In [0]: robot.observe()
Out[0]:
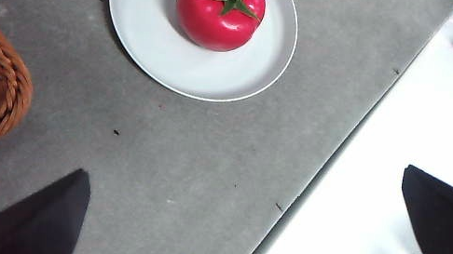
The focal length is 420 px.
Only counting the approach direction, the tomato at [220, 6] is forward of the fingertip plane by 25.9 centimeters.
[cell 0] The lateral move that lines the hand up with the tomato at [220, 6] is 2.4 centimeters left.
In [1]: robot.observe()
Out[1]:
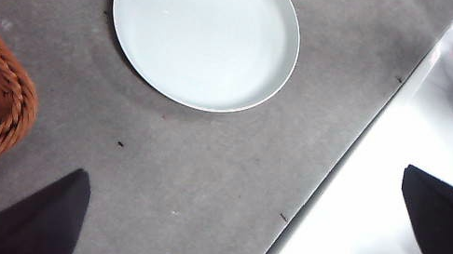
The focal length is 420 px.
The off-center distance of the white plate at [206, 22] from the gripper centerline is 4.2 centimeters left.
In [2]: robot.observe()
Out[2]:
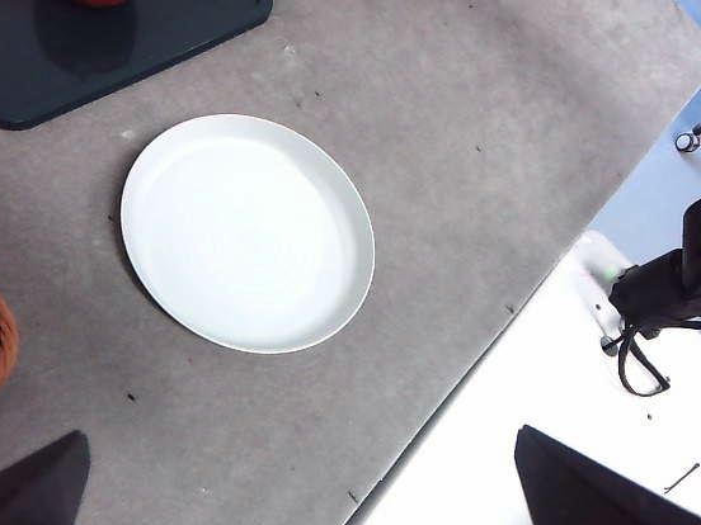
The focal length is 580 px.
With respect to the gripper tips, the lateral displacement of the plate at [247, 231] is 4.3 centimeters left.
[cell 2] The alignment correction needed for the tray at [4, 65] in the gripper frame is 20.4 centimeters left and 8.6 centimeters up.
